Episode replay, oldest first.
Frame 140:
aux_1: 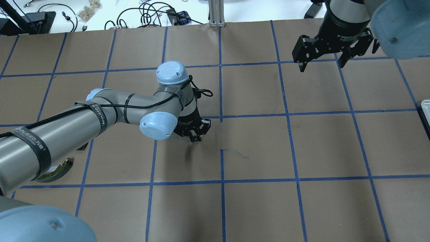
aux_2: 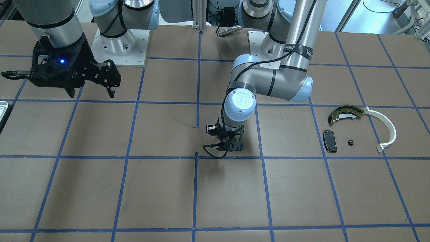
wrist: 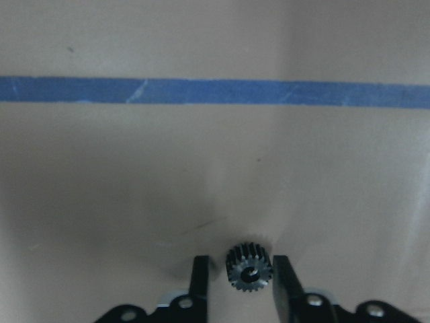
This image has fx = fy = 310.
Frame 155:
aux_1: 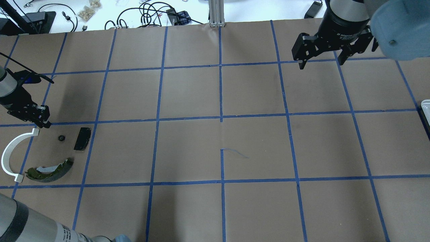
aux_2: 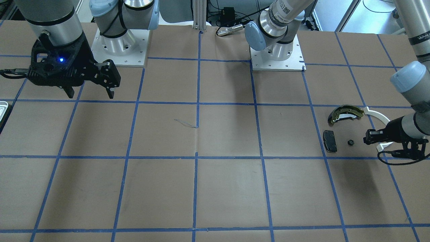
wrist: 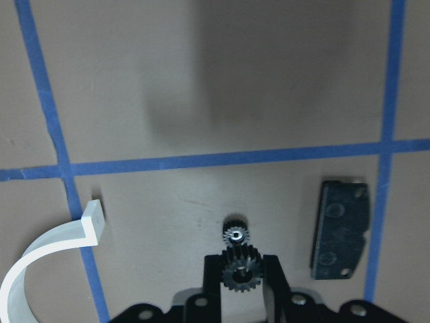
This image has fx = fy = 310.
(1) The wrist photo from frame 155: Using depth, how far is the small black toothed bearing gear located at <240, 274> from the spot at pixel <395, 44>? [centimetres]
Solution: 18.4 centimeters
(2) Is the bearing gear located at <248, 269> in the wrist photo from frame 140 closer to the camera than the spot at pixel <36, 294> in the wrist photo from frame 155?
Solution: Yes
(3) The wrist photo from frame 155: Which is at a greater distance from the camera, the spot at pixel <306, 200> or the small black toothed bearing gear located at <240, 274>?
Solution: The spot at pixel <306, 200>
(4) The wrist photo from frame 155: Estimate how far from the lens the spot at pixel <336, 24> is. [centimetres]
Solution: 20.5 centimeters
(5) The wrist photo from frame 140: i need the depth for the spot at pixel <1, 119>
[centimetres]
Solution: 12.6 centimeters
